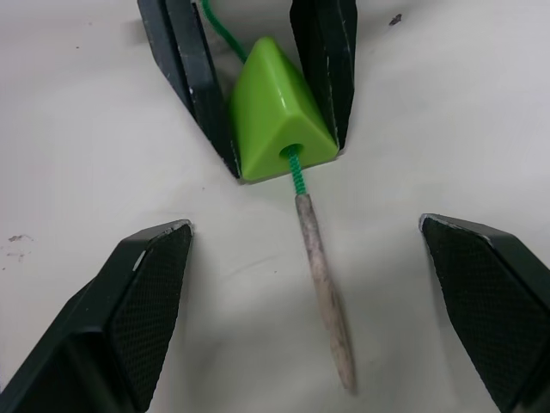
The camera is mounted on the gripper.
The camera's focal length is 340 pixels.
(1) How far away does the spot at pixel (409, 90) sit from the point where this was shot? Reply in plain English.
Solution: Seen from the camera, the spot at pixel (409, 90) lies at a depth of 4.7 in.
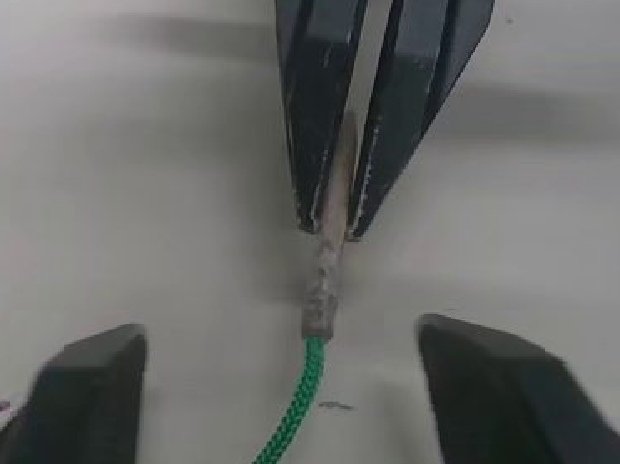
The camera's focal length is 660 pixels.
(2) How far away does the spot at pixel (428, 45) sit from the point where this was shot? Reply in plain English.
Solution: Seen from the camera, the spot at pixel (428, 45) lies at a depth of 4.5 in.
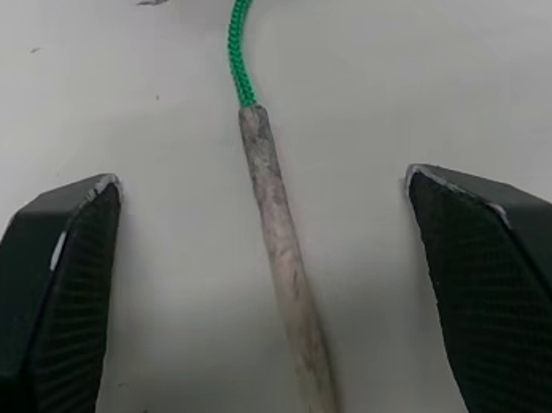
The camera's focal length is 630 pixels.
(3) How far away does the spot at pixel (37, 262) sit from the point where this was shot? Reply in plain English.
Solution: Seen from the camera, the spot at pixel (37, 262) lies at a depth of 2.7 in.
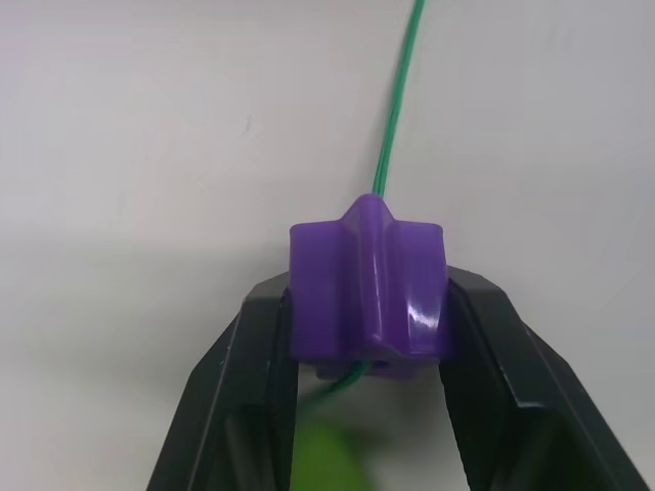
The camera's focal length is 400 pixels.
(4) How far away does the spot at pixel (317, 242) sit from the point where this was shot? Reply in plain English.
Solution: Seen from the camera, the spot at pixel (317, 242) lies at a depth of 3.3 in.
